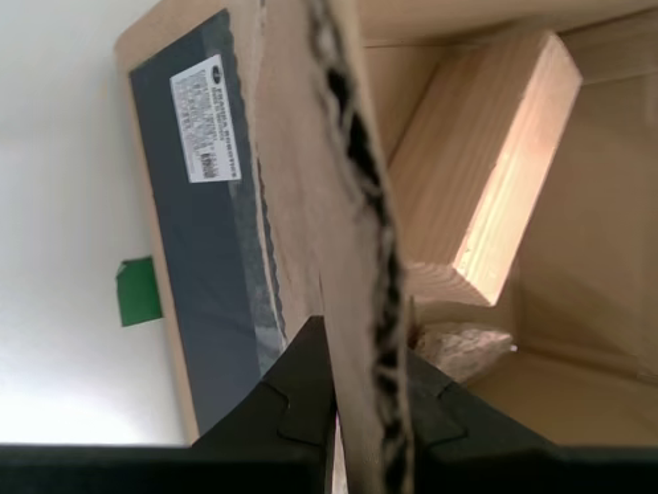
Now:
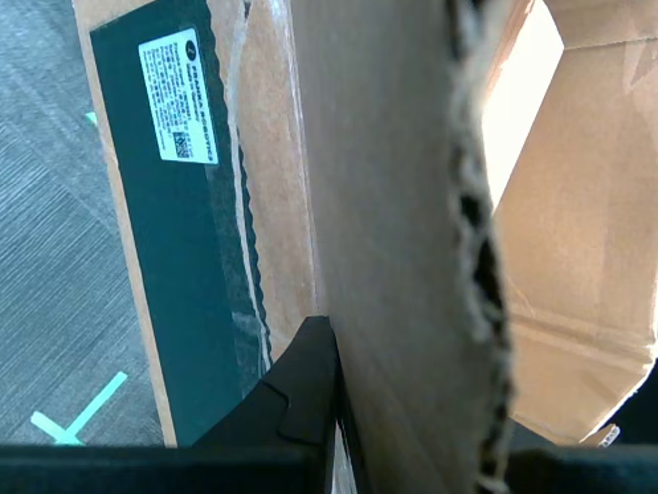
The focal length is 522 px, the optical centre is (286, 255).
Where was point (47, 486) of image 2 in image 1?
on the gripper
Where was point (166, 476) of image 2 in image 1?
on the gripper
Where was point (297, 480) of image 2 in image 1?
on the gripper
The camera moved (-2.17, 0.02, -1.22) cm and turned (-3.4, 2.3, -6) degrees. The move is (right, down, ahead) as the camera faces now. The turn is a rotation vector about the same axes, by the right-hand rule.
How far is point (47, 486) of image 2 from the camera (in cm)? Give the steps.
Match in image 1: it moves with the camera, so can't triangulate
Estimated depth ≈ 3.5 cm
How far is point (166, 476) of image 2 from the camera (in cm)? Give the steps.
Match in image 1: it moves with the camera, so can't triangulate
Estimated depth ≈ 3.4 cm
